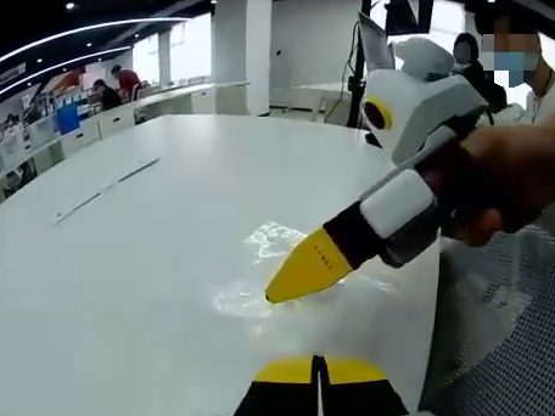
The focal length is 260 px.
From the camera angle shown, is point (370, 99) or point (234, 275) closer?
point (370, 99)

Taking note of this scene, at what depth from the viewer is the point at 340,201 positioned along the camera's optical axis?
0.362 metres

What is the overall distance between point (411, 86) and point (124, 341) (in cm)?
29.6

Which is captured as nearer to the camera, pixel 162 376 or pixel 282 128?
pixel 162 376

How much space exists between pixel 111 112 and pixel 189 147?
2.451 metres

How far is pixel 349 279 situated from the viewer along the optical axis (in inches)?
9.26

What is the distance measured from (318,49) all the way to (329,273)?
502.2cm

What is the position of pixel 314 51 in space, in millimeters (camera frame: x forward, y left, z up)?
(4152, -578, 2946)

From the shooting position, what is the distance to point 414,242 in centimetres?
12.4

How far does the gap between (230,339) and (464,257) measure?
25.0 cm

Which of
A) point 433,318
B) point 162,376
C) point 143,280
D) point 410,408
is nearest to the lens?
point 410,408

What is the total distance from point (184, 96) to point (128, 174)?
9.007 ft

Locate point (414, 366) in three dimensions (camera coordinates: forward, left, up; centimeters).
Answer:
(14.8, -10.2, -12.1)

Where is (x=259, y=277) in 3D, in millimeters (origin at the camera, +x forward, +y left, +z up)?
(244, 18, -67)

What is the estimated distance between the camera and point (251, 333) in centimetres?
19.0

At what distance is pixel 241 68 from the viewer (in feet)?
12.713

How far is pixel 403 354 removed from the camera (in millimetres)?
159

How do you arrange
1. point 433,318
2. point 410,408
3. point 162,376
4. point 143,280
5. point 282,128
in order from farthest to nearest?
point 282,128, point 143,280, point 433,318, point 162,376, point 410,408

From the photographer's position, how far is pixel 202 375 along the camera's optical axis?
15.7 cm

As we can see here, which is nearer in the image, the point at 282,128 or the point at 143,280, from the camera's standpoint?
the point at 143,280

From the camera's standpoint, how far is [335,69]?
4145mm

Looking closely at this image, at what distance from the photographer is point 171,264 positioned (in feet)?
0.863

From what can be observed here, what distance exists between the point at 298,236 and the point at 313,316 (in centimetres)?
11.1
